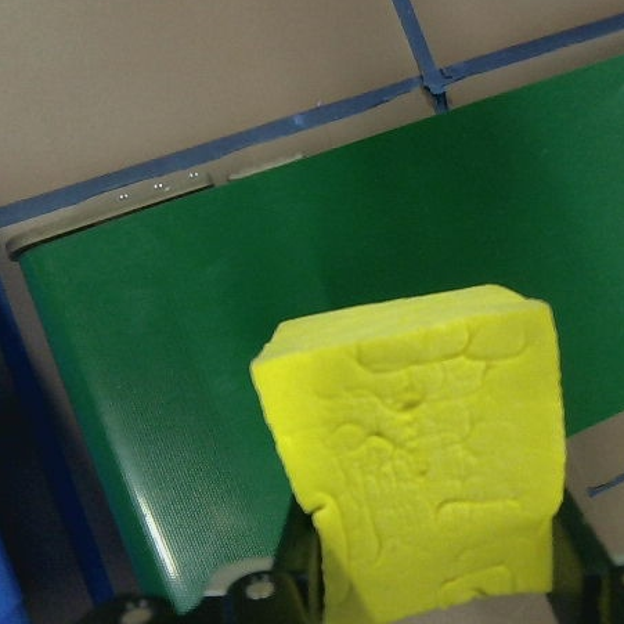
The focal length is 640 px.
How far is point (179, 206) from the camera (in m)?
0.245
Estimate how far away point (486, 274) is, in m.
0.263
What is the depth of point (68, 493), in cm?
29.2
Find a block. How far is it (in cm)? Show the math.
Position in the image: (417, 458)
Opposite edges: (289, 481), (565, 427)
Span in pixels = √((565 - 289)² + (481 - 427)²) = 281 px
Physical span ≈ 5.9 cm
Depth = focal length · physical span / span in pixels = 640 · 5.9 / 281 = 13.4 cm
